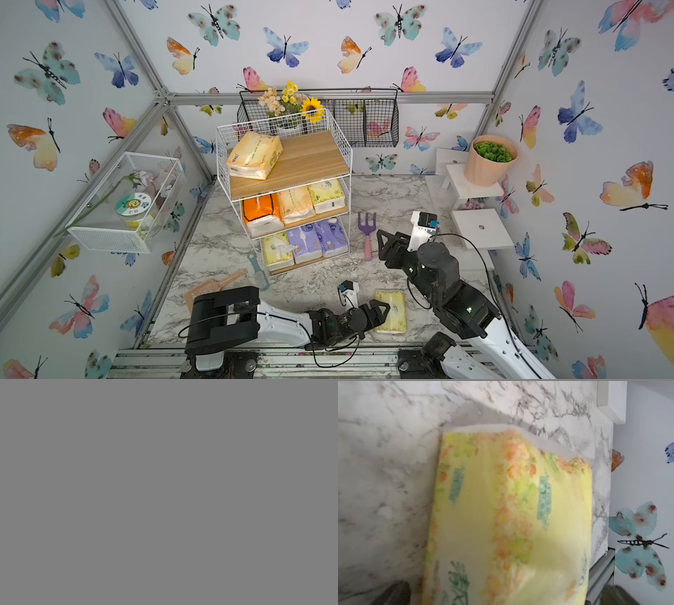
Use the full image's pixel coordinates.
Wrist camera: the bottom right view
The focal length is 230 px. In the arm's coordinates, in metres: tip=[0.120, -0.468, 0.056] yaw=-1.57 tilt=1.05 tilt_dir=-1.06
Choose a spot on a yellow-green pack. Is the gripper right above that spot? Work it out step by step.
Yellow-green pack: pixel (508, 522)
Going straight down, the gripper lands at: (505, 596)
Offset right in the picture ≈ -0.009 m
Offset up in the picture ≈ 0.032 m
Picture right, in the arm's axes = (cos(yaw), sin(yaw)) = (cos(-1.57), sin(-1.57)) = (0.001, -1.000)
Picture up, in the arm's axes = (-sin(yaw), cos(yaw)) = (1.000, 0.001)
Move = offset right × picture right + offset up × picture up = -0.009 × (0.001, -1.000) + 0.032 × (1.000, 0.001) = (0.032, 0.009) m
Target = tip + move = (0.120, -0.468) + (0.032, 0.009) = (0.152, -0.459) m
Length of the move = √(0.032² + 0.009²) = 0.033 m
Lined up (within 0.02 m)? 0.033 ≥ 0.02, so no
